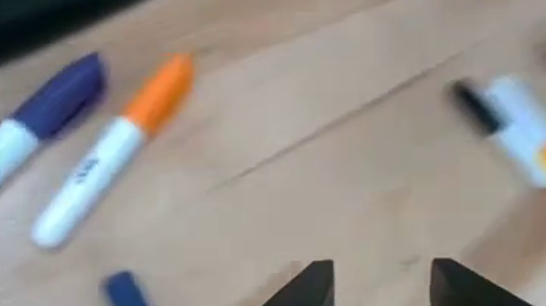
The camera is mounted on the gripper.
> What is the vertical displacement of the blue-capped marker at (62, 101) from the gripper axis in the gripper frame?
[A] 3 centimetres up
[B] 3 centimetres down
A
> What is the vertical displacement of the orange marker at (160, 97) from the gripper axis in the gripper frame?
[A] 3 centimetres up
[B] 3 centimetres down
A
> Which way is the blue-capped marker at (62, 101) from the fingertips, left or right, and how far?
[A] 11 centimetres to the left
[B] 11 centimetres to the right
A
